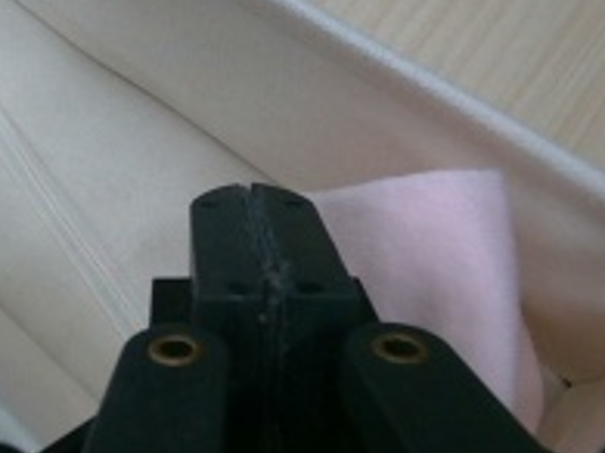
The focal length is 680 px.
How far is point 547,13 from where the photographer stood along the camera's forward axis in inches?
10.43

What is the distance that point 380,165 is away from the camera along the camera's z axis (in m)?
0.171

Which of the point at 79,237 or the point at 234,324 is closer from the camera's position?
the point at 234,324

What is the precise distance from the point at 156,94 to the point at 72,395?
0.104m

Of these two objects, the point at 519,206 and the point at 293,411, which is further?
the point at 519,206

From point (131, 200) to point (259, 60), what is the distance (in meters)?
0.077

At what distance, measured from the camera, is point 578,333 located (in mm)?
171

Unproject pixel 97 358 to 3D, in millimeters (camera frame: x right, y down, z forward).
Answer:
(-63, 41, 202)

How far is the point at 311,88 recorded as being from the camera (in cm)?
16.2

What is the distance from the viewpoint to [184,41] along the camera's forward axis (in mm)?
185

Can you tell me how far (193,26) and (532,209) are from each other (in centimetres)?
9.5

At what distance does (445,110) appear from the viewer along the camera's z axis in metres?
0.136

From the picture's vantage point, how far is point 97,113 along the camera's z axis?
230mm

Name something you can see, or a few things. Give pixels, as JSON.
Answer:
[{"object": "pink cloth", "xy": [448, 271]}]

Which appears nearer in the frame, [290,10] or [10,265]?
[290,10]

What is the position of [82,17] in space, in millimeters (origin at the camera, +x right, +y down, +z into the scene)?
(-74, -71, 217)

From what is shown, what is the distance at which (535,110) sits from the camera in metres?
0.251
